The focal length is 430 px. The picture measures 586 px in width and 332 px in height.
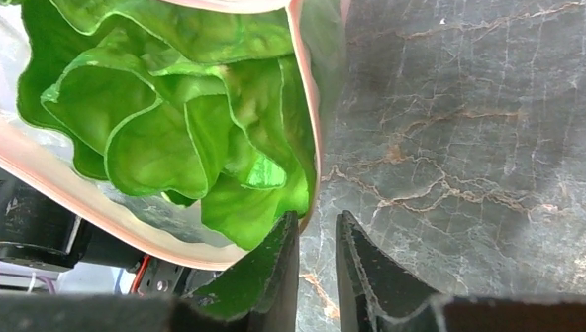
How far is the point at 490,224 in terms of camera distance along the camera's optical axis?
0.571 feet

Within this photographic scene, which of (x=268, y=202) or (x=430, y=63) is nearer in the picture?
(x=268, y=202)

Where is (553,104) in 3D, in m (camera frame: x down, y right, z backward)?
(-0.025, 0.107, -0.167)

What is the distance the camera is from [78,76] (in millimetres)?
141

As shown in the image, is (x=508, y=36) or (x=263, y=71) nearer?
(x=263, y=71)

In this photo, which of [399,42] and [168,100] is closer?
[168,100]

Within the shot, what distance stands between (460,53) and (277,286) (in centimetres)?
17.5

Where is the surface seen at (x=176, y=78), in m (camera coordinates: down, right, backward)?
(-0.028, -0.037, -0.138)

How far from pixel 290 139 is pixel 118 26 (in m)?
0.064

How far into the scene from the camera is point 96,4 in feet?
0.424

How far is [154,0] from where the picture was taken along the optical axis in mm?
125

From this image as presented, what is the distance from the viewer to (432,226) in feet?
0.645

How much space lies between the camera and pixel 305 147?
0.138 metres

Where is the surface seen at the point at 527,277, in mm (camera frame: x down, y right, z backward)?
(43, 89, -156)

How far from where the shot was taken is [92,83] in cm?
14.5

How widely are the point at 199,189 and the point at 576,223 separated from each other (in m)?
0.137

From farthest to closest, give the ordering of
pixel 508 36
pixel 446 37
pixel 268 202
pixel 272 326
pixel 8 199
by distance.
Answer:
pixel 8 199, pixel 446 37, pixel 508 36, pixel 268 202, pixel 272 326

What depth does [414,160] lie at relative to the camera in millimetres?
216

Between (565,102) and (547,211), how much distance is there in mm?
45

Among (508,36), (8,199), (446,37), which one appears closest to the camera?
(508,36)

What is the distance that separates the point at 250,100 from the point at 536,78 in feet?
0.414

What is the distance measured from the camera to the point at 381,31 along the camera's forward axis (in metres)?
0.267

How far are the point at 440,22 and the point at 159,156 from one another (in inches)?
6.55
